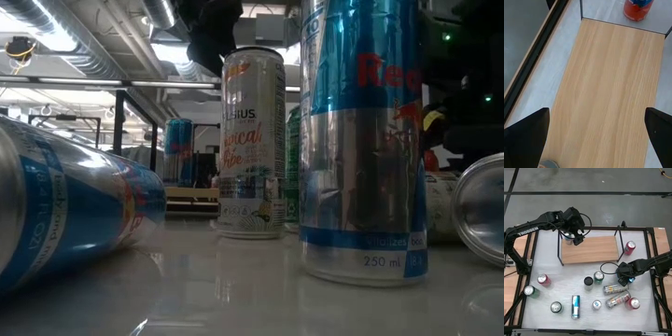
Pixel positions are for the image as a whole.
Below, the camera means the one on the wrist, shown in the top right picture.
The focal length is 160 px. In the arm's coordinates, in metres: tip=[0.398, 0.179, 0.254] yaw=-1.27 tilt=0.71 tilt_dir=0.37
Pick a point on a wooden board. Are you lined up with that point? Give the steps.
Wooden board: pixel (614, 84)
Going straight down, the gripper lands at: (593, 135)
Offset right in the image ≈ 0.048 m
Offset up in the image ≈ 0.100 m
Image right, in the arm's axes = (cos(yaw), sin(yaw)) = (cos(-1.27), sin(-1.27)) = (0.296, -0.955)
Image up, in the arm's axes = (-sin(yaw), cos(yaw)) = (0.955, 0.296)
Move = offset right × image right + offset up × image up = 0.048 × (0.296, -0.955) + 0.100 × (0.955, 0.296) = (0.110, -0.016) m
New position = tip + move = (0.398, 0.179) + (0.110, -0.016) = (0.508, 0.163) m
Length of the move = √(0.110² + (-0.016)²) = 0.111 m
Lined up (within 0.02 m)? 0.111 ≥ 0.02, so no
